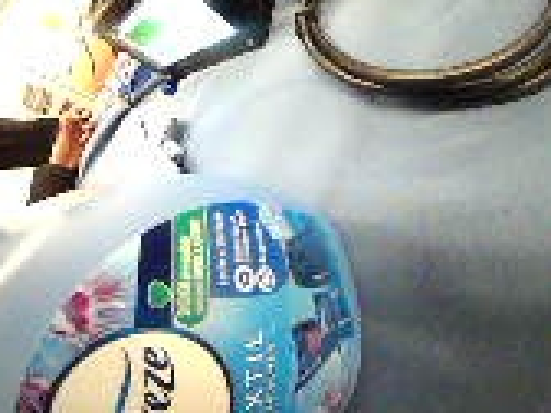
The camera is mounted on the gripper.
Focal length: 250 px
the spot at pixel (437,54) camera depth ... 9.0 cm
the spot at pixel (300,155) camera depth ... 12.9 cm
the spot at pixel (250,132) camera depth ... 15.4 cm
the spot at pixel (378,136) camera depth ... 10.6 cm
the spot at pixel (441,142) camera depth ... 9.0 cm
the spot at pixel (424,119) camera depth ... 9.5 cm
